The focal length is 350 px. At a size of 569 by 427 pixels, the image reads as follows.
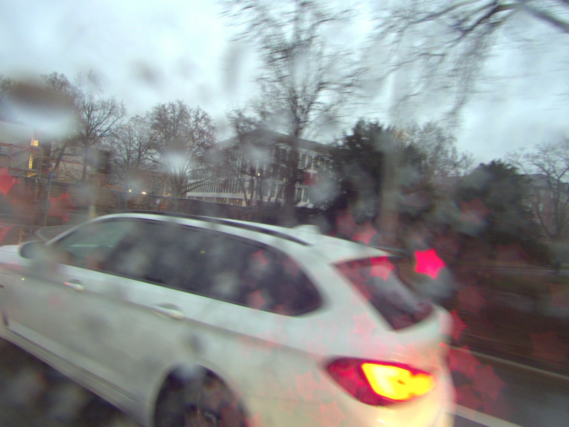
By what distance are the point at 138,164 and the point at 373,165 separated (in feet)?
151

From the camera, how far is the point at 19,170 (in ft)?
141

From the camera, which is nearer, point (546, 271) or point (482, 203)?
point (546, 271)

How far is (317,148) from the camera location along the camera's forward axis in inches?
399

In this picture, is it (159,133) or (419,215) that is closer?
(419,215)

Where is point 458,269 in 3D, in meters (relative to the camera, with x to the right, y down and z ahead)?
(3.64, 1.13, 7.56)

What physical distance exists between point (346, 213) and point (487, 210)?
18.4 meters

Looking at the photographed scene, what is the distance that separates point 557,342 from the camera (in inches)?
229

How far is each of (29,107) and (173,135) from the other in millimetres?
26879

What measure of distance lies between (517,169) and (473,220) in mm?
12749

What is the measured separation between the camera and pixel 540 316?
715 cm

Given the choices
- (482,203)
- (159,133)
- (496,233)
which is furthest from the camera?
(159,133)

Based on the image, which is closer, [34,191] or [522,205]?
[34,191]

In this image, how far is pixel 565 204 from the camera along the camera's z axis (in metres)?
49.1

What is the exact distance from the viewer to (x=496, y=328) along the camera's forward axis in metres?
6.44

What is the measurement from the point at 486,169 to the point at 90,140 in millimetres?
39256

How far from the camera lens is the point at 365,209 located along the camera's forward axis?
79.3 ft

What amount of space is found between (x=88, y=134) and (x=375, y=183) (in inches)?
1028

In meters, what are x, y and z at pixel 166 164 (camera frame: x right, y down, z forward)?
(-12.27, -4.89, 35.93)

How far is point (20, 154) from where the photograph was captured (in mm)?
43164

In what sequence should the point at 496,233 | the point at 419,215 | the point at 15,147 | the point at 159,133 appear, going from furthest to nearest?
1. the point at 159,133
2. the point at 15,147
3. the point at 496,233
4. the point at 419,215

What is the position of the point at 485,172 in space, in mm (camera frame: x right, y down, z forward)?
(21023, -4117, 38152)

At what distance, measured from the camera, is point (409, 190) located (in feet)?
79.7
